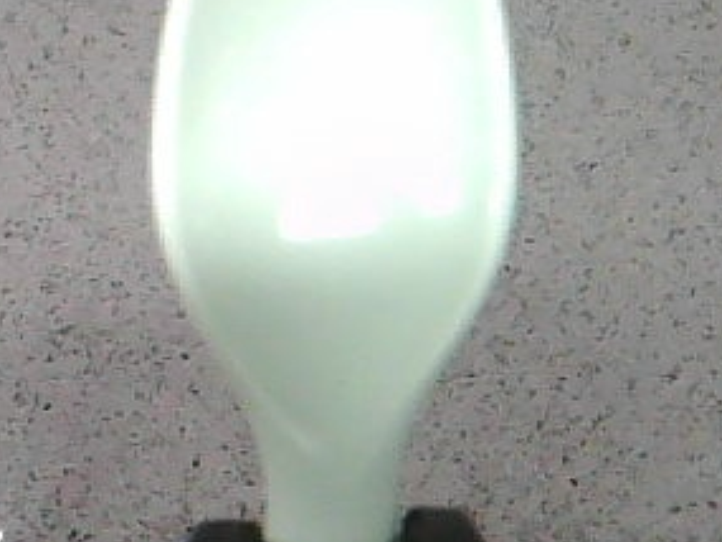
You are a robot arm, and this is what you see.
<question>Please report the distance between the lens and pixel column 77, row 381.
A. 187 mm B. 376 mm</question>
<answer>B</answer>
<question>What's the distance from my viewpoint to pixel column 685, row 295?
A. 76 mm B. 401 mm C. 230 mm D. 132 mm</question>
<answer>B</answer>
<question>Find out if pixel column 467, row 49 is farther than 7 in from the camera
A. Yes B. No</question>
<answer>B</answer>
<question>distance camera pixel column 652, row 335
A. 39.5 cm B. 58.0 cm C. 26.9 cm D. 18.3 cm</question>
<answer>A</answer>
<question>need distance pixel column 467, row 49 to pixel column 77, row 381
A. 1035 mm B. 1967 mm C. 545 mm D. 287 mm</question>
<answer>D</answer>
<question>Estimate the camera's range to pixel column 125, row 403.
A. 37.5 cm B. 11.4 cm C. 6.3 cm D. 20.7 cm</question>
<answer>A</answer>
